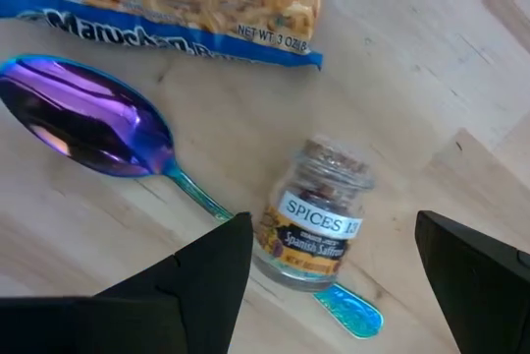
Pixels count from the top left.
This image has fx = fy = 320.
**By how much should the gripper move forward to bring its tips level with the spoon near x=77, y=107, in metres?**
Close to 0.029m.

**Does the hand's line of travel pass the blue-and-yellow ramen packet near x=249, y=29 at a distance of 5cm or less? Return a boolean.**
False

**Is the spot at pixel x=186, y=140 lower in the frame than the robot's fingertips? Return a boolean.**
False.

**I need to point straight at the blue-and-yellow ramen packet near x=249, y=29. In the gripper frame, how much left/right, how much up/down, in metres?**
The gripper should go 0.035m left and 0.065m up.

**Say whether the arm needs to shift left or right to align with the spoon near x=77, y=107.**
Left.

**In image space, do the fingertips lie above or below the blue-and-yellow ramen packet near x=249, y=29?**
In the image, the fingertips are below the blue-and-yellow ramen packet near x=249, y=29.

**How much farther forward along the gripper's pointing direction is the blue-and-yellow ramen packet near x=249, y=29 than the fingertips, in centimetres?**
Still 3.7cm.

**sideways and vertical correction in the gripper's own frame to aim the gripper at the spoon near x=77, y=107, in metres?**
The gripper should go 0.102m left and 0.037m up.

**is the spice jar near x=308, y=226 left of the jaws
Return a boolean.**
True

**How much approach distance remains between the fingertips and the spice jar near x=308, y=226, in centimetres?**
Still 1.4cm.

